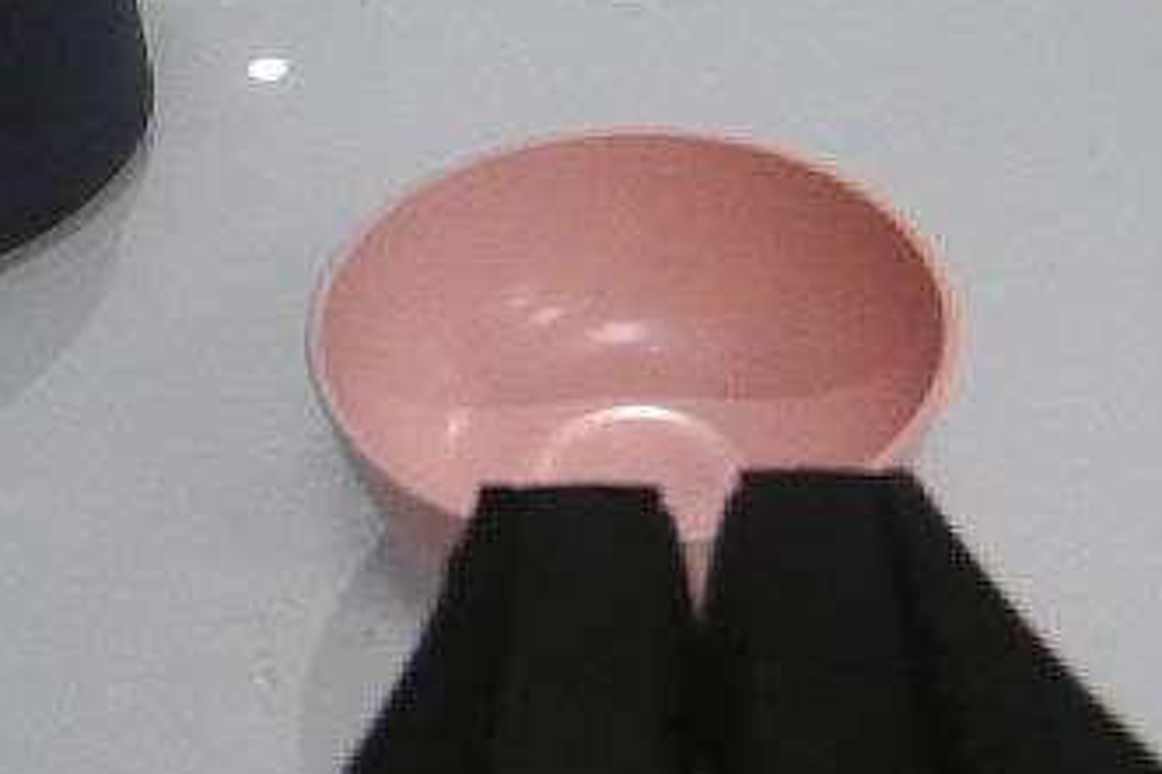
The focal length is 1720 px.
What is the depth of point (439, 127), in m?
0.53
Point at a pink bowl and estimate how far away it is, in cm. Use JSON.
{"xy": [673, 309], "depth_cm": 42.2}
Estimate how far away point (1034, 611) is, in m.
0.37
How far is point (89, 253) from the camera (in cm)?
47.2
